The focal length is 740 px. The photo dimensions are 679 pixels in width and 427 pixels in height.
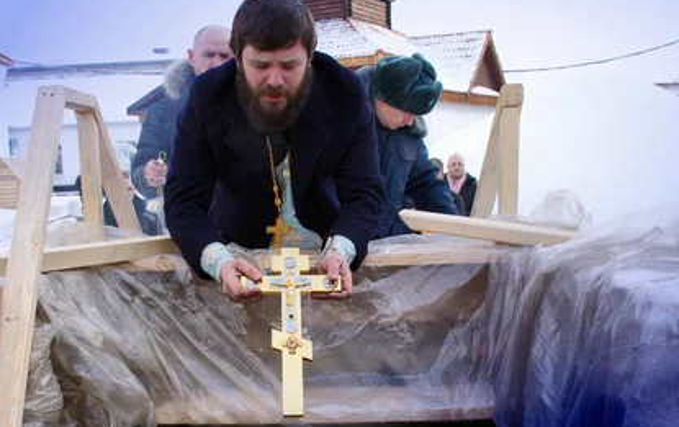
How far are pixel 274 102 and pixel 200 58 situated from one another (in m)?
1.53

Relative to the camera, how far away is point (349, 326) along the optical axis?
286 cm

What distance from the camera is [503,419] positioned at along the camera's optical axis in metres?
2.56

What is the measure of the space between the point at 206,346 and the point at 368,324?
0.63 m

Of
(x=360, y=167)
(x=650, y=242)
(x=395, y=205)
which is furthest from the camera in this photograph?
(x=395, y=205)

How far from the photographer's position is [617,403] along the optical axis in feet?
6.11

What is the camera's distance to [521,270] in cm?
254

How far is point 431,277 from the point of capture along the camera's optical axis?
2860 mm

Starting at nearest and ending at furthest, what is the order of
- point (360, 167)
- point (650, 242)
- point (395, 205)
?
point (650, 242)
point (360, 167)
point (395, 205)

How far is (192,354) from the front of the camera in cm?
270

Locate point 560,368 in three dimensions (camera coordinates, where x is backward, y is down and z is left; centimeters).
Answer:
(-223, 46, -65)

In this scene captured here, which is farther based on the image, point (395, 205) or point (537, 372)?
point (395, 205)

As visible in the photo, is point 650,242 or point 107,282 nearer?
point 650,242

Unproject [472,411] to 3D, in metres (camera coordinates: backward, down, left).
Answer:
(-2.65, 0.71, -0.47)

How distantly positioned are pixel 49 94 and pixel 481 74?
1795 centimetres

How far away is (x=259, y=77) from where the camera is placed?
7.09ft

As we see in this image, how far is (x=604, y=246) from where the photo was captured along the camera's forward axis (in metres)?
2.21

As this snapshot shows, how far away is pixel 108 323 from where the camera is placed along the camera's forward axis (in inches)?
101

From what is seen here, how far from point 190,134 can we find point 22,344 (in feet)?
2.82

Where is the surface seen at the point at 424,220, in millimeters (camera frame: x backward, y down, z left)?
(-2623, 24, -297)

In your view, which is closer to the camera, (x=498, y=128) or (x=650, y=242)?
(x=650, y=242)

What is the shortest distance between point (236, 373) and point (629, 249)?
141 cm

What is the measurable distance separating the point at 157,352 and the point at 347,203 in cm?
89
